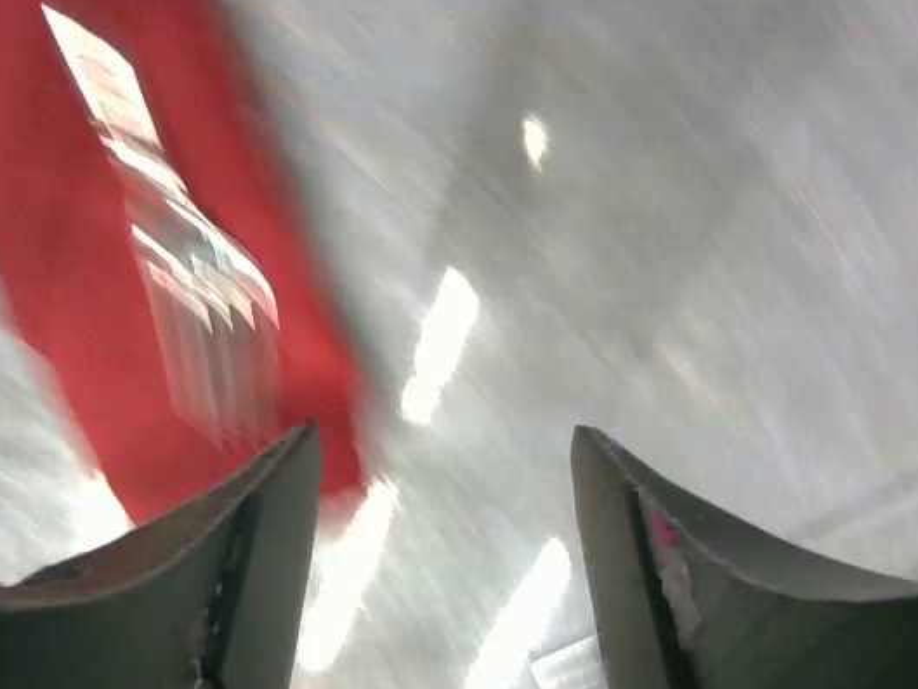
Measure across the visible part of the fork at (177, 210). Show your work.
Physical span ≈ 12.7 cm
Opposite edges: (128, 61), (254, 444)
Apparent span = √((254 - 128)² + (444 - 61)²) = 403 px
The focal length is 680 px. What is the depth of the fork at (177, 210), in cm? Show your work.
Distance from the camera = focal length × physical span / apparent span = 680 × 12.7 / 403 = 21.4 cm
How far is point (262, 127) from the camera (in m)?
0.191
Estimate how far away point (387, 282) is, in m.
0.217
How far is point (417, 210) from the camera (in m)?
0.206
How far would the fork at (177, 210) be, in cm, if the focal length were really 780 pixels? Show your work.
Distance from the camera = focal length × physical span / apparent span = 780 × 12.7 / 403 = 24.6 cm
